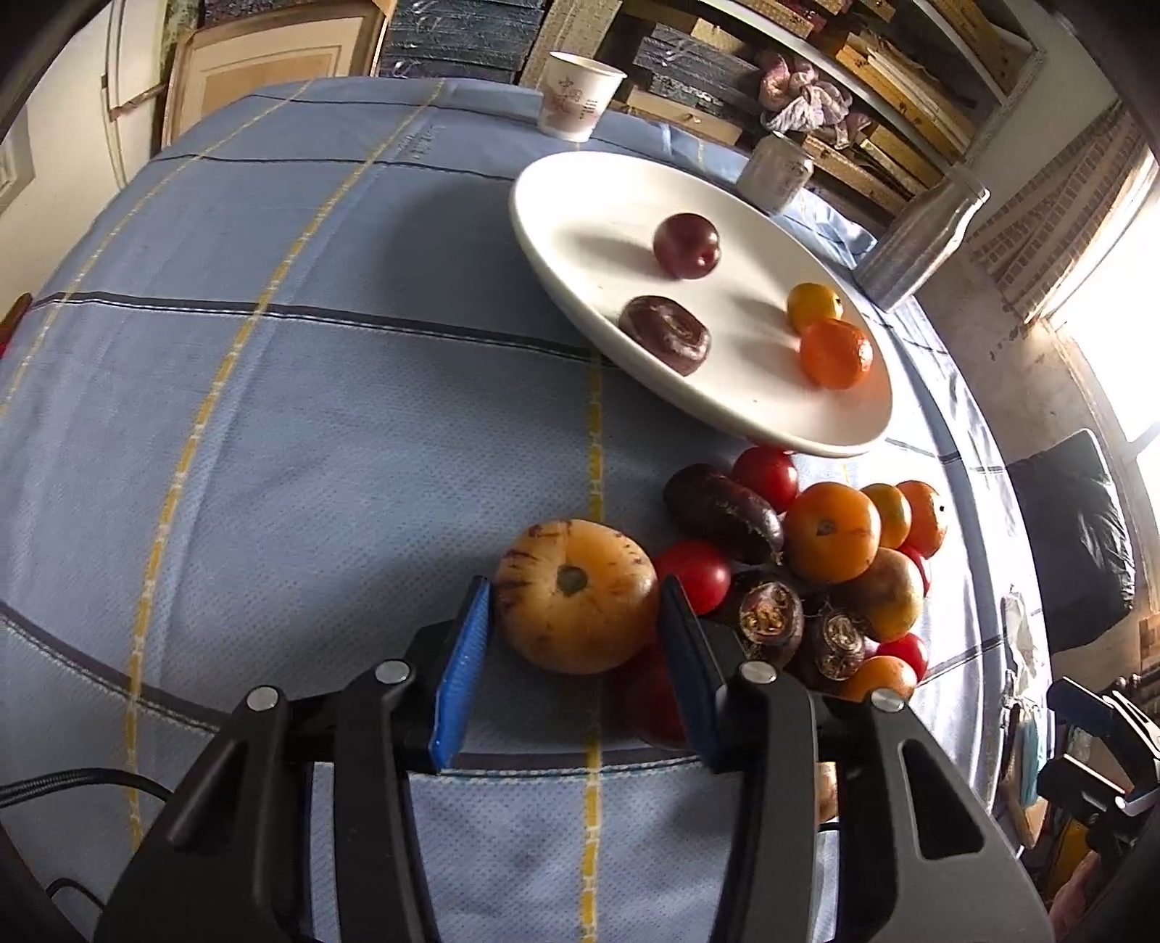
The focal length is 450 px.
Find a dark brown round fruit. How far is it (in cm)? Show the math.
Pixel: (666, 328)
Opposite edges: (628, 301), (705, 358)
Apparent size = √((705 − 628)² + (358 − 301)²) = 96 px
Actual size ≈ 4.0 cm
Depth = focal length × actual size / apparent size = 450 × 4.0 / 96 = 18.8 cm
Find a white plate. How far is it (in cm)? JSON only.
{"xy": [586, 211], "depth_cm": 24.0}
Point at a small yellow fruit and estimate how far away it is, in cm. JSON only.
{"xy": [811, 302], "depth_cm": 23.6}
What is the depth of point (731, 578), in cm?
14.5
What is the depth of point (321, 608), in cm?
11.7
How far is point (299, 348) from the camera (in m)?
0.153
